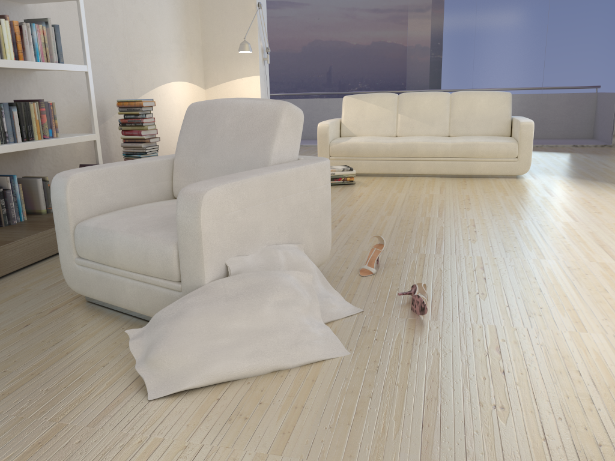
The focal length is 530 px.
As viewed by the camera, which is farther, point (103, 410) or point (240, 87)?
point (240, 87)

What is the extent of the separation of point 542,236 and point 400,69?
12.1 metres

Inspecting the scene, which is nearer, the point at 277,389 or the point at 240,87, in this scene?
the point at 277,389

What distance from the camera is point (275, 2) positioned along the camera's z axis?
41.2ft

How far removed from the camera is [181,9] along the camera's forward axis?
583 cm

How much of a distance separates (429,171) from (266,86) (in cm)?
234

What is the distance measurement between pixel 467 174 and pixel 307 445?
177 inches

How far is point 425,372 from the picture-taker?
170cm

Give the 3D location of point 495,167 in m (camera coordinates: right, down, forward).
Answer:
(1.88, -0.63, 5.33)

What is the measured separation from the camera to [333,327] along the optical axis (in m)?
2.04

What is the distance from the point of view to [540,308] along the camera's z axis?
7.14ft

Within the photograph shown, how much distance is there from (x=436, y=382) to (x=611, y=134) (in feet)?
25.0

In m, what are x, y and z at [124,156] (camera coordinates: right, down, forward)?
(-1.58, -0.63, 4.58)

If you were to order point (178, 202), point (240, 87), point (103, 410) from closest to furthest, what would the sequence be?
point (103, 410), point (178, 202), point (240, 87)

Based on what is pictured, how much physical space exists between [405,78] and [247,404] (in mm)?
14132

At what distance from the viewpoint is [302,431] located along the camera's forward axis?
4.66 feet

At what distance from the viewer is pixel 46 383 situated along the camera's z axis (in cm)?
169

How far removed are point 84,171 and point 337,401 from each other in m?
1.49

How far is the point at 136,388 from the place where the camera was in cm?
165

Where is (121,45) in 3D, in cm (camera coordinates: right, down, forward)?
(-167, -167, 479)

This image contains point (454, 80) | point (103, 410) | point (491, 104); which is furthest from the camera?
point (454, 80)

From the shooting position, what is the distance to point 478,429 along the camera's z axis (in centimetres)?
141

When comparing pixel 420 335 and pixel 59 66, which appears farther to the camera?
pixel 59 66
